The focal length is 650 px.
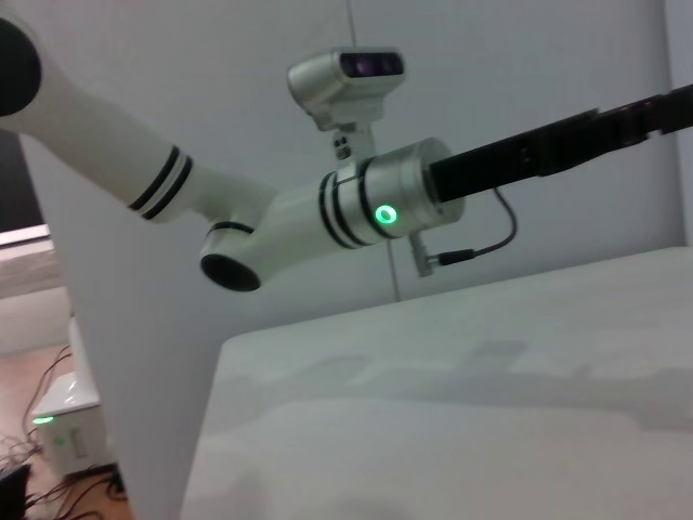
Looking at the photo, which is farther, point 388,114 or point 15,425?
point 15,425

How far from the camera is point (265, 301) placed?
806 millimetres

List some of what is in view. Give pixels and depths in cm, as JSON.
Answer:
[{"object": "tabletop", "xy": [488, 378], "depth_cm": 53.9}]

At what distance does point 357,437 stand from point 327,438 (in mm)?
23

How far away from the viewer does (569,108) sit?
2.617 feet

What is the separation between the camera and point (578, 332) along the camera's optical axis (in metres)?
0.603

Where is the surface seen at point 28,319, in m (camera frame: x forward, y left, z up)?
(3.210, 1.575, -0.279)

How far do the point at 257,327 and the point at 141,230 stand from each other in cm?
18.0

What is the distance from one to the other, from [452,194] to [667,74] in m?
0.564

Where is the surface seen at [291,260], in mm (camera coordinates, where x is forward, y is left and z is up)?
(462, 44, 1)

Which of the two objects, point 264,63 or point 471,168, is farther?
point 264,63

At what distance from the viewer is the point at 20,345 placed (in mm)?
3077

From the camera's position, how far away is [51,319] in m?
3.178

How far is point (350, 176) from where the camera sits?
414 mm

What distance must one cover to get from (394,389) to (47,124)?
0.326 metres

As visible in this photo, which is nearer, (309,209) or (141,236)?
(309,209)

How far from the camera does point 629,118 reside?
333 mm

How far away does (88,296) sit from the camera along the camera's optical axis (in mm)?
783
